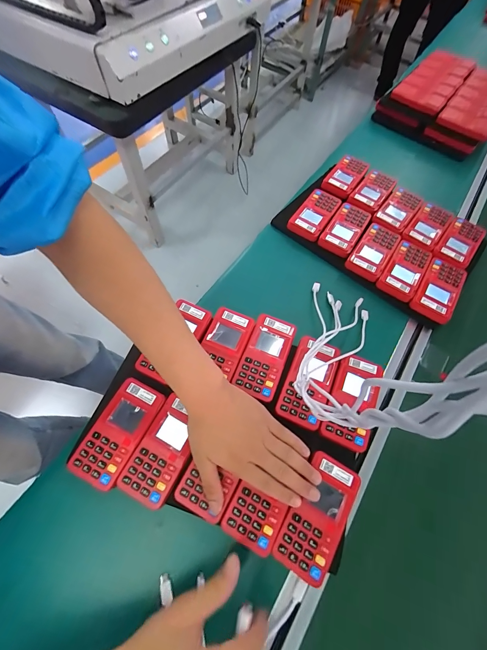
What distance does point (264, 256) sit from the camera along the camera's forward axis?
2.096 feet

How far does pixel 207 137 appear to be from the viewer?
157.9 centimetres

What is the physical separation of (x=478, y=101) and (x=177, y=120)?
1.46m

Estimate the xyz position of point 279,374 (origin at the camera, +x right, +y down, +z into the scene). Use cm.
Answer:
(5.1, 6.7, 41.7)

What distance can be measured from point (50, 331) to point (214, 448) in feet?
1.72

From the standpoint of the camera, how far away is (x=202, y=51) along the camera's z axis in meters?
0.80

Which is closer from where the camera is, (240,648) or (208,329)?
(240,648)

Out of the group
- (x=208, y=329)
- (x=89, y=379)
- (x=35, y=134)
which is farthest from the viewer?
(x=89, y=379)

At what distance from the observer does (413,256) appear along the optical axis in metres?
0.50

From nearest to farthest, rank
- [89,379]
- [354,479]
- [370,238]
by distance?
[354,479]
[370,238]
[89,379]

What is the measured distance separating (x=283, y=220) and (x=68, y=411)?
84.1 cm

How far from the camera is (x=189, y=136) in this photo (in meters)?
1.62

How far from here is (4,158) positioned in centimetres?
19.4

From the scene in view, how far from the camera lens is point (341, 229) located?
52.4cm

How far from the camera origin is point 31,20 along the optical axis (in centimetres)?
66.2

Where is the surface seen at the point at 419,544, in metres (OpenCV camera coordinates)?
(0.227, 0.279, 0.389)

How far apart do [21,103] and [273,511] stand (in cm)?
45.3

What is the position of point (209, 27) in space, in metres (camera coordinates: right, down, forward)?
(-0.097, -0.866, 0.804)

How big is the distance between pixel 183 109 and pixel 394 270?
1.63m

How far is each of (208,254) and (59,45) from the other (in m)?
1.31

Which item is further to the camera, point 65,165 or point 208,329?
point 208,329

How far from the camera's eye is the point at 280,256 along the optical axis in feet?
2.00
